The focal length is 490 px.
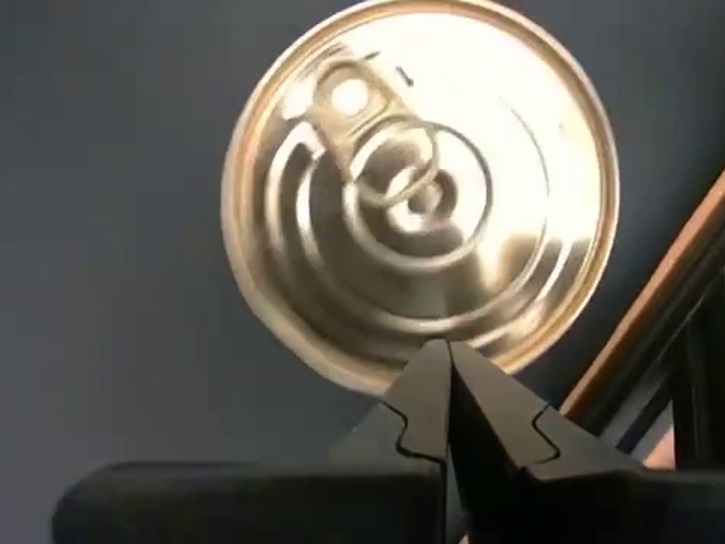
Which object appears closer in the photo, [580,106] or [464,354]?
[464,354]

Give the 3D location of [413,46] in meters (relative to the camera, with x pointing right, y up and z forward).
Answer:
(0.014, 0.060, 0.129)

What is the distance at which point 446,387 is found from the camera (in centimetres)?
7.9

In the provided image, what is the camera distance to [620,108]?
139 mm

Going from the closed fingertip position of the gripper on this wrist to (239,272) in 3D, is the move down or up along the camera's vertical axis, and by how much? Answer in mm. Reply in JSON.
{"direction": "up", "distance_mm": 19}

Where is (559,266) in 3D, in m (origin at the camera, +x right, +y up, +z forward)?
(0.056, 0.002, 0.134)

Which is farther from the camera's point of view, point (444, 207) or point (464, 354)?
point (444, 207)

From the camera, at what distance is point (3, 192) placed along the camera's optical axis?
0.142 m

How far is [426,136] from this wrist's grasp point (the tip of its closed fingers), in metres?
0.061

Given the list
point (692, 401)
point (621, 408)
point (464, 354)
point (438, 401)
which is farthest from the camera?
point (621, 408)

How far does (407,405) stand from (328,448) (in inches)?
3.79

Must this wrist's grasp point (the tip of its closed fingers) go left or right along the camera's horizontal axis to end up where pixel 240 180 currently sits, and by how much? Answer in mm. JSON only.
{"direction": "left", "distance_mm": 53}

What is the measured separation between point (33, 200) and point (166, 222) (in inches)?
1.41

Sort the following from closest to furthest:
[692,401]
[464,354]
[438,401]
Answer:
[438,401] < [464,354] < [692,401]

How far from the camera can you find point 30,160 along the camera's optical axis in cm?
14.1

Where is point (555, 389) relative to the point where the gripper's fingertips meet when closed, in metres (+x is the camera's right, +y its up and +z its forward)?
(0.044, -0.020, 0.050)

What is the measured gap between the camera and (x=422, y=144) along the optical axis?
13.2 centimetres

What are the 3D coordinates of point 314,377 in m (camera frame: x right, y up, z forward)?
(-0.014, -0.033, 0.155)

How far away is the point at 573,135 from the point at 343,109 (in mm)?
64

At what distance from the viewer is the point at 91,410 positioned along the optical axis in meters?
0.156

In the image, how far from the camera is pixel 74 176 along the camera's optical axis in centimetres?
14.2

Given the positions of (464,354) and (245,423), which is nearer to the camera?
(464,354)

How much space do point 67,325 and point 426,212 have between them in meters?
0.110

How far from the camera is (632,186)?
0.471ft

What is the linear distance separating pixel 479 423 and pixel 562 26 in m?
0.118

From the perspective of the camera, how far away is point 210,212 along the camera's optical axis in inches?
5.67

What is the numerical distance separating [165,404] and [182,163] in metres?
0.073
